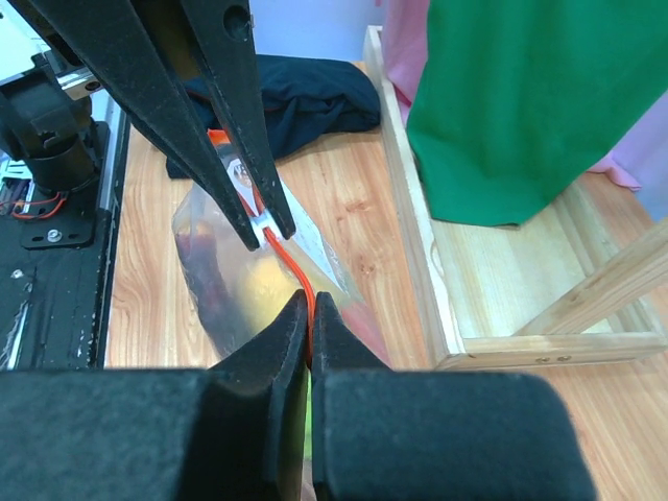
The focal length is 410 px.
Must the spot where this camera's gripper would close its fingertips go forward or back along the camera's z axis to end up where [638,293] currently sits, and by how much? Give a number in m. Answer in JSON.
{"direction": "forward", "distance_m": 0.175}

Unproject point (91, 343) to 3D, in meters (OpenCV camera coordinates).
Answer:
(-0.230, 0.092, 0.387)

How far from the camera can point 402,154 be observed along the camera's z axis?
508 mm

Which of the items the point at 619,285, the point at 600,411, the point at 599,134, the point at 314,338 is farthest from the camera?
the point at 599,134

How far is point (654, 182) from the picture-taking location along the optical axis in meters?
0.579

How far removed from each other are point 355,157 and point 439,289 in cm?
24.9

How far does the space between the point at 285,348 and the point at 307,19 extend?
71.0 centimetres

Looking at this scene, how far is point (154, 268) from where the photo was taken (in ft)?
1.436

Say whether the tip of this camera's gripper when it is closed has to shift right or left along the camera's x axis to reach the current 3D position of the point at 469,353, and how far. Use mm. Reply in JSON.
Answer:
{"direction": "right", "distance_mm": 133}

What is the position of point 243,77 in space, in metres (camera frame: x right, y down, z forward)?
(-0.027, -0.053, 0.126)

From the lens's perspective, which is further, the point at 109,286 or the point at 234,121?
the point at 109,286

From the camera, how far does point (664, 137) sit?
1.829 feet

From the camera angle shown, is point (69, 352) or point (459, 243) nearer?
point (69, 352)

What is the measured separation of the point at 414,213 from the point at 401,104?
0.218 metres

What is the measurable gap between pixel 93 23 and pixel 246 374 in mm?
92

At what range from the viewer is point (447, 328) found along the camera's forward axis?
380 millimetres

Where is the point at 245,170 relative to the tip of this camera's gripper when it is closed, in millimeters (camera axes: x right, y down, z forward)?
(-26, -49, 4)

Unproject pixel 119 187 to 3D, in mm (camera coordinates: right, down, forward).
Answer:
(-260, -75, 497)

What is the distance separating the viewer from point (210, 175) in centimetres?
13.8

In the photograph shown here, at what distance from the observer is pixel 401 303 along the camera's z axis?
0.449m

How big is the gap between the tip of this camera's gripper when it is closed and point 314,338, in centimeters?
5.0

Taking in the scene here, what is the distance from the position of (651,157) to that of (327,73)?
18.87 inches

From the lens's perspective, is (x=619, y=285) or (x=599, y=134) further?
(x=599, y=134)

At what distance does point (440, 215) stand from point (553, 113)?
0.167 metres

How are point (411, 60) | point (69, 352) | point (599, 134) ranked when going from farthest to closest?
point (411, 60)
point (599, 134)
point (69, 352)

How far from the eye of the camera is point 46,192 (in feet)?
1.516

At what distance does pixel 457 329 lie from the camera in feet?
1.248
